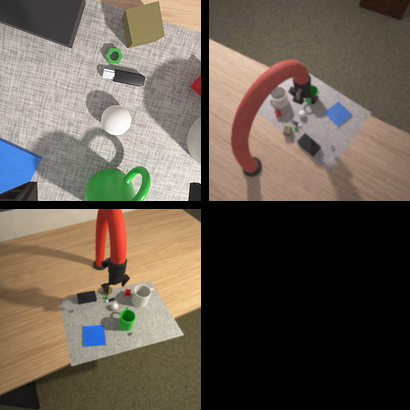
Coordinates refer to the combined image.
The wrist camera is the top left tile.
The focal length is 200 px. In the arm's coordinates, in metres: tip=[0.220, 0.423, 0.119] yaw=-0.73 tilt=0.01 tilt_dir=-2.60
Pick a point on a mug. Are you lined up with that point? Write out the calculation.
Mug: at (115, 197)
Going straight down, the gripper lands at: (104, 125)
Offset right in the picture: about 0.013 m
Offset up in the picture: about -0.076 m
Picture right, in the arm's axes = (cos(yaw), sin(yaw)) = (cos(-0.73), sin(-0.73)) = (0.745, -0.667)
Picture up, in the arm's axes = (-sin(yaw), cos(yaw)) = (0.667, 0.745)
Move = offset right * picture right + offset up * picture up = 0.013 * (0.745, -0.667) + (-0.076) * (0.667, 0.745) = (-0.041, -0.065) m
New position = tip + move = (0.220, 0.423) + (-0.041, -0.065) = (0.179, 0.358) m
Length of the move = sqrt((-0.041)^2 + (-0.065)^2) = 0.077 m
Lined up (within 0.02 m)? 0.077 >= 0.02, so no
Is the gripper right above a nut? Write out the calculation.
Nut: at (117, 52)
Going straight down, the gripper lands at: (104, 125)
Offset right in the picture: about 0.016 m
Offset up in the picture: about 0.093 m
Picture right, in the arm's axes = (cos(yaw), sin(yaw)) = (cos(-0.73), sin(-0.73)) = (0.745, -0.667)
Picture up, in the arm's axes = (-sin(yaw), cos(yaw)) = (0.667, 0.745)
Move = offset right * picture right + offset up * picture up = 0.016 * (0.745, -0.667) + 0.093 * (0.667, 0.745) = (0.074, 0.059) m
New position = tip + move = (0.220, 0.423) + (0.074, 0.059) = (0.294, 0.482) m
Length of the move = sqrt(0.074^2 + 0.059^2) = 0.095 m
Lined up (within 0.02 m)? 0.095 >= 0.02, so no
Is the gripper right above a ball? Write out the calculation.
Ball: at (116, 120)
Going straight down, the gripper lands at: (104, 125)
Offset right in the picture: about 0.014 m
Offset up in the picture: about 0.008 m
Picture right, in the arm's axes = (cos(yaw), sin(yaw)) = (cos(-0.73), sin(-0.73)) = (0.745, -0.667)
Picture up, in the arm's axes = (-sin(yaw), cos(yaw)) = (0.667, 0.745)
Move = offset right * picture right + offset up * picture up = 0.014 * (0.745, -0.667) + 0.008 * (0.667, 0.745) = (0.016, -0.003) m
New position = tip + move = (0.220, 0.423) + (0.016, -0.003) = (0.236, 0.420) m
Length of the move = sqrt(0.016^2 + (-0.003)^2) = 0.016 m
Lined up (within 0.02 m)? 0.016 < 0.02, so yes
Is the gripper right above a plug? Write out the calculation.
Plug: at (124, 77)
Going straight down, the gripper lands at: (104, 125)
Offset right in the picture: about 0.026 m
Offset up in the picture: about 0.061 m
Picture right, in the arm's axes = (cos(yaw), sin(yaw)) = (cos(-0.73), sin(-0.73)) = (0.745, -0.667)
Picture up, in the arm's axes = (-sin(yaw), cos(yaw)) = (0.667, 0.745)
Move = offset right * picture right + offset up * picture up = 0.026 * (0.745, -0.667) + 0.061 * (0.667, 0.745) = (0.060, 0.028) m
New position = tip + move = (0.220, 0.423) + (0.060, 0.028) = (0.280, 0.451) m
Length of the move = sqrt(0.060^2 + 0.028^2) = 0.066 m
Lined up (within 0.02 m)? 0.066 >= 0.02, so no
